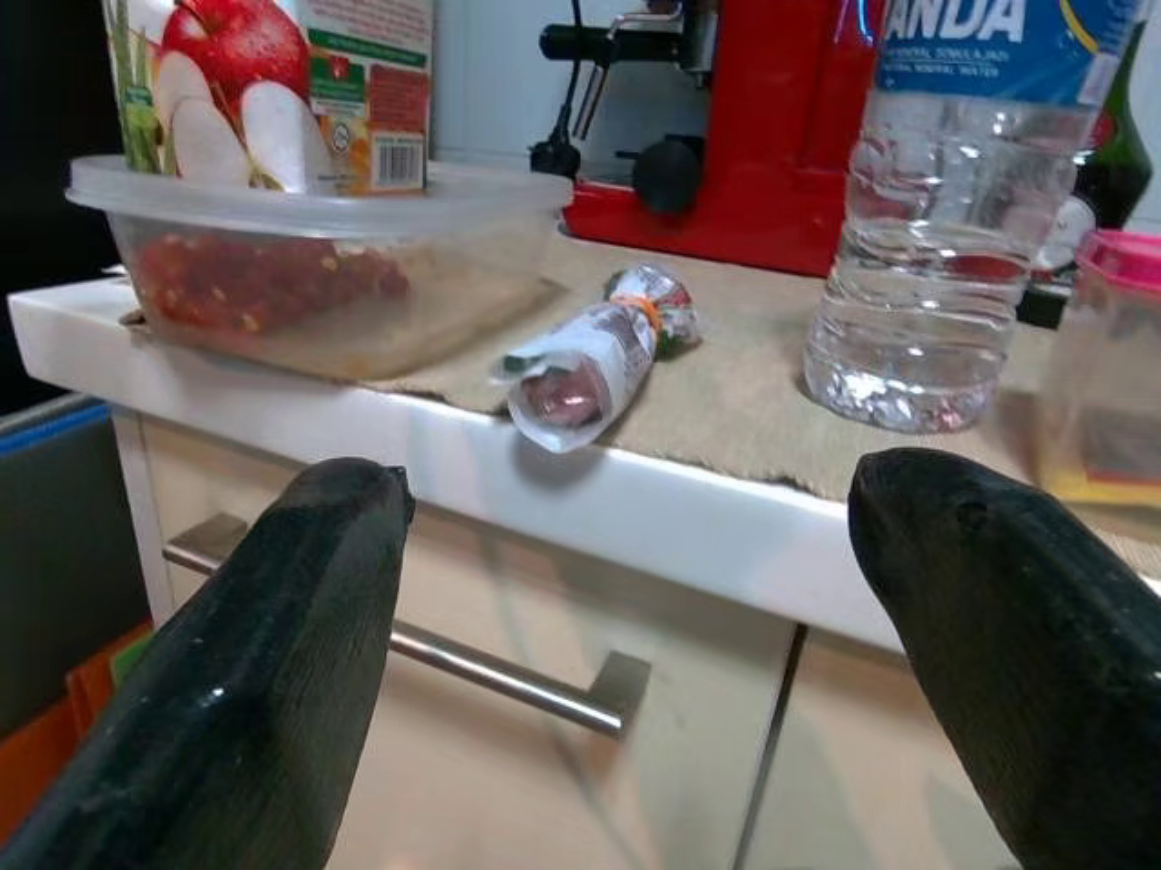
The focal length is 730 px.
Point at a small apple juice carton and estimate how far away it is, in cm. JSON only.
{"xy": [280, 95], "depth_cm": 20.4}
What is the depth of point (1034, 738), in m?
0.07
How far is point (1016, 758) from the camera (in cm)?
6.8
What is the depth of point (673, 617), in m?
0.22
